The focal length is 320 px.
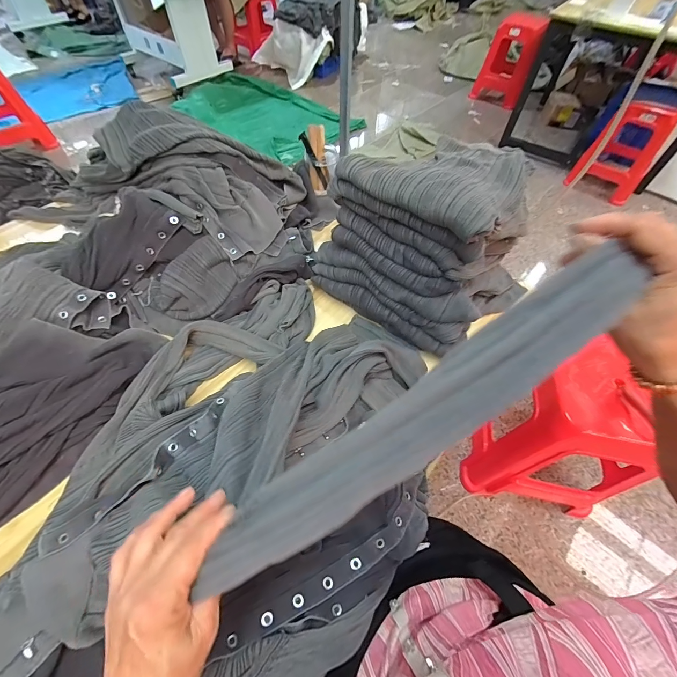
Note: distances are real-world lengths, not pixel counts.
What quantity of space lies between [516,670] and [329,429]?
0.279m

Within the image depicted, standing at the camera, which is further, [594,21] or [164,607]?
[594,21]

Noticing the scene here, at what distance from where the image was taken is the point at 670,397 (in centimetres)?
24.2

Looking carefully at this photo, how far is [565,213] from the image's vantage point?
6.347 ft

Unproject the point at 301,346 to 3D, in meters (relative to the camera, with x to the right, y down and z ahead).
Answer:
(-0.060, 0.013, 0.523)

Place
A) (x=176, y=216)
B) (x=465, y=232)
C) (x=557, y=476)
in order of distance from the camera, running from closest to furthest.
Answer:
(x=465, y=232), (x=176, y=216), (x=557, y=476)

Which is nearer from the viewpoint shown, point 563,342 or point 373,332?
point 563,342

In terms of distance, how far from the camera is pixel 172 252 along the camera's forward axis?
580 millimetres

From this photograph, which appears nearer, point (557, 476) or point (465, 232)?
point (465, 232)

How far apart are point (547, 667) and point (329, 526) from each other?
179mm

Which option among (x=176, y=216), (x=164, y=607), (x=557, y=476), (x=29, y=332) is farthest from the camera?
(x=557, y=476)

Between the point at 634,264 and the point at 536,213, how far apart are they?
199.3 centimetres

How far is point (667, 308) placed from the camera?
217mm

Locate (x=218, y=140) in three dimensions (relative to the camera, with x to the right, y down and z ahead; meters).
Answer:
(-0.215, -0.353, 0.577)

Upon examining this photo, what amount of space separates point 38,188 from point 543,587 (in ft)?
8.765

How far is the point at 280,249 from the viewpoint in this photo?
0.615 metres

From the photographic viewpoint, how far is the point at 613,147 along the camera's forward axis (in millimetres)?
2006

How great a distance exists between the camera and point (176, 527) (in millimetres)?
262

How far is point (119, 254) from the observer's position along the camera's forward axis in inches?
21.44

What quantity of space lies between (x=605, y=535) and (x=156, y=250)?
1448 mm

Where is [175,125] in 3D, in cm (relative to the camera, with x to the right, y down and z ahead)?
(-28.7, -37.5, 57.1)

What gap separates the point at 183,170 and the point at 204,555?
0.586 m

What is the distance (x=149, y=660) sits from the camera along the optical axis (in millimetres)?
201
